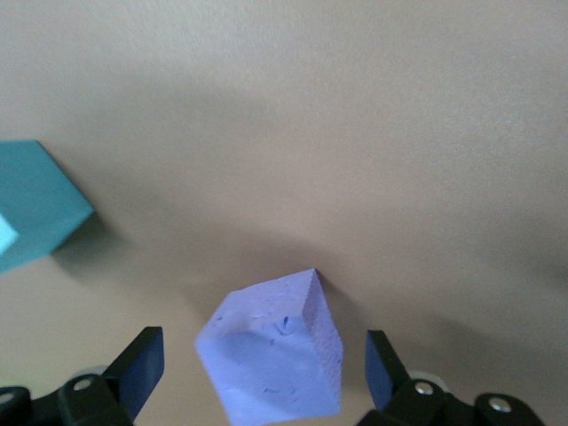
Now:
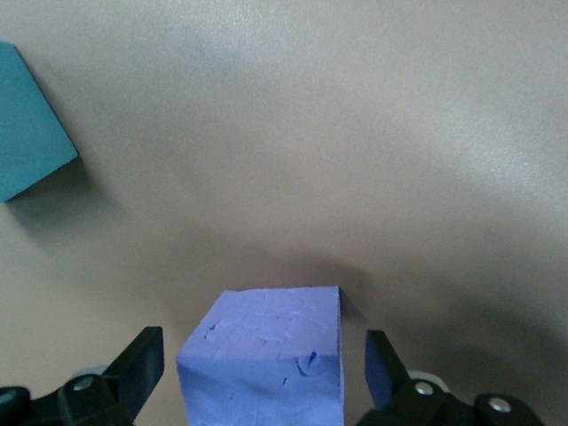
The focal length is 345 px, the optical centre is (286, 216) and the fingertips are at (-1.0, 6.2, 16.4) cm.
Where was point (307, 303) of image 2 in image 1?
[289, 286]
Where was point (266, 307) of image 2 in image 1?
[259, 295]
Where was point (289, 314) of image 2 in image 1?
[275, 296]
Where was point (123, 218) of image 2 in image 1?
[137, 249]
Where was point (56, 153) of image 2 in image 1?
[77, 210]
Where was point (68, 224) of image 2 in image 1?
[97, 262]
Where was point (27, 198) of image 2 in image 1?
[64, 247]
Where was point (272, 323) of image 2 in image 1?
[262, 305]
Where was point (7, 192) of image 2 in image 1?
[48, 244]
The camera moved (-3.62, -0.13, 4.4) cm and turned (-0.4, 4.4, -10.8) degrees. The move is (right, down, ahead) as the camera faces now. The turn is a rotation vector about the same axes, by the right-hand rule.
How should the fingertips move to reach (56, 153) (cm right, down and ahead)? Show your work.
Match in image 1: (77, 210)
Lens distortion: small, but the shift is too small to rely on once the turn is undone
Estimated depth ≈ 16.7 cm
Right of the camera ≈ -11.3 cm
Down from the camera ≈ -3.1 cm
From the fingertips = (right, down, depth) − fingertips = (-11.3, -3.1, 16.7) − (-1.0, 6.2, 16.4) = (-10.3, -9.3, 0.3) cm
Would the fingertips close on that exact spot? no
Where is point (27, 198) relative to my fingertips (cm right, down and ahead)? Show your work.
Match in image 1: (64, 247)
Lens distortion: small
Without the rotation = (64, 247) rotated by (0.4, -4.4, 10.8) degrees = (23, 199)
Parallax in x = 23 − 27 = -4 px, too small to triangulate
Estimated depth ≈ 18.7 cm
Right of the camera ≈ -14.2 cm
Down from the camera ≈ -1.0 cm
From the fingertips = (right, down, depth) − fingertips = (-14.2, -1.0, 18.7) − (-1.0, 6.2, 16.4) = (-13.2, -7.2, 2.3) cm
Would the fingertips close on that exact spot? no
